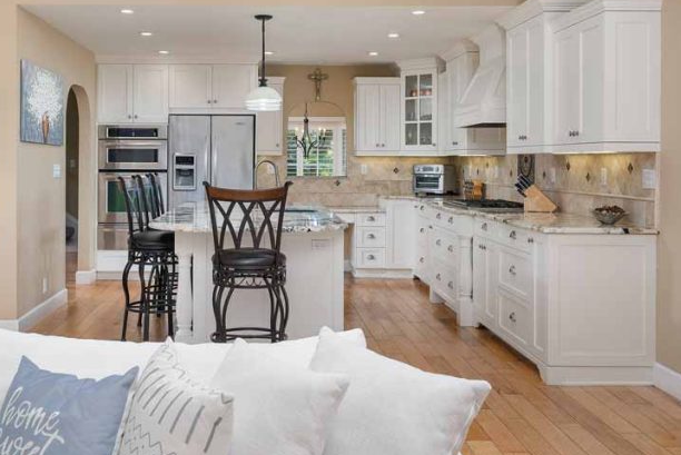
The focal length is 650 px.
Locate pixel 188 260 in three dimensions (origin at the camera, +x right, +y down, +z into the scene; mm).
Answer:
(-1048, 228, 4434)

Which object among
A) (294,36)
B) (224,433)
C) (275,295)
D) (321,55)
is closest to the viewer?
(224,433)

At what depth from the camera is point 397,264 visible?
7681 mm

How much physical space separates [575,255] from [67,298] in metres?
4.55

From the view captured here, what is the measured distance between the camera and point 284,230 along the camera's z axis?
4.12 metres

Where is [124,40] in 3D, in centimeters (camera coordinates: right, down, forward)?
(-216, -186, 619)

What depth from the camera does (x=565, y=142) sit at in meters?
4.72

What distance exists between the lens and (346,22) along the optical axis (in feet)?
18.2

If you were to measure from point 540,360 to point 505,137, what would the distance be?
2.59 meters

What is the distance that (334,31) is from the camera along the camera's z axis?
5944 mm

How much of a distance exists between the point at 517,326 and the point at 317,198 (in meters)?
3.77

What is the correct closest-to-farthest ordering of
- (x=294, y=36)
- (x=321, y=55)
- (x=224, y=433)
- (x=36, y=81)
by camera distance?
(x=224, y=433), (x=36, y=81), (x=294, y=36), (x=321, y=55)

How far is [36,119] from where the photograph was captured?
5098mm

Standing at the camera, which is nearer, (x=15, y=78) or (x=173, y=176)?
(x=15, y=78)

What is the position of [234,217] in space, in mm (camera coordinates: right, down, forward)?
(-758, -73, 4584)

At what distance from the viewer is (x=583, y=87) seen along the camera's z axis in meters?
4.46

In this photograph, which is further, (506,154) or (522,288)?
(506,154)

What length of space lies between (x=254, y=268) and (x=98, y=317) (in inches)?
86.5

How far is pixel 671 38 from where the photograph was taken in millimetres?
4149

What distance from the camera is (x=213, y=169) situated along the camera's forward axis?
7275mm

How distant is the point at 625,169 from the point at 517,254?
0.91 metres

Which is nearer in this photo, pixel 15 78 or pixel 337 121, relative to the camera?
pixel 15 78

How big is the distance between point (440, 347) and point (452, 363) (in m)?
0.38
